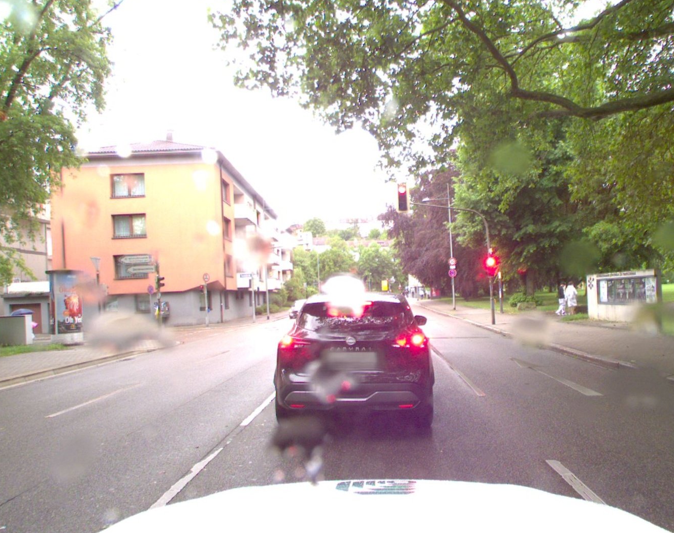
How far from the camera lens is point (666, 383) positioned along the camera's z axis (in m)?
7.82

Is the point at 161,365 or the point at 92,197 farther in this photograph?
the point at 92,197

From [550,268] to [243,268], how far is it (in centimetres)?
2409

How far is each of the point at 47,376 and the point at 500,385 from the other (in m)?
10.6

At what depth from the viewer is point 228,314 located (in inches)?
1502

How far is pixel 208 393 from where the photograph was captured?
8.16 meters

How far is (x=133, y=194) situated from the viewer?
35.5m

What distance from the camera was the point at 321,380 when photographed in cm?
518

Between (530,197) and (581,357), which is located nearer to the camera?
(581,357)

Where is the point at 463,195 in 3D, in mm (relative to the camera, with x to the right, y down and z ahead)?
(8248, -4479, 31498)

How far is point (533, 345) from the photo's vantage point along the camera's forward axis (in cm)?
1422

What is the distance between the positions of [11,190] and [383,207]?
2141 inches

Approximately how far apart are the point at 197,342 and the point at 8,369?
868cm

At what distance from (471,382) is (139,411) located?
536 cm

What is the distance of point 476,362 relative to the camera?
1090cm

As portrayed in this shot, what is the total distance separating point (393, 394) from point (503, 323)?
18.8 m

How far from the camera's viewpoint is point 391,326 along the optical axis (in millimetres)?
5244

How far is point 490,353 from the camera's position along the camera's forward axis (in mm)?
12352

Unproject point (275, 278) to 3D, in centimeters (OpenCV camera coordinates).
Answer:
(-672, 145, 5576)

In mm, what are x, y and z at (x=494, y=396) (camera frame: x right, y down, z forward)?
(2394, 1947, 7213)

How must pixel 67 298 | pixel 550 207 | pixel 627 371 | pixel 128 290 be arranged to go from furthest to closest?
1. pixel 128 290
2. pixel 550 207
3. pixel 67 298
4. pixel 627 371

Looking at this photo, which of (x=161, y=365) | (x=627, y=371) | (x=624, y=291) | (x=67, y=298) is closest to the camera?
(x=627, y=371)
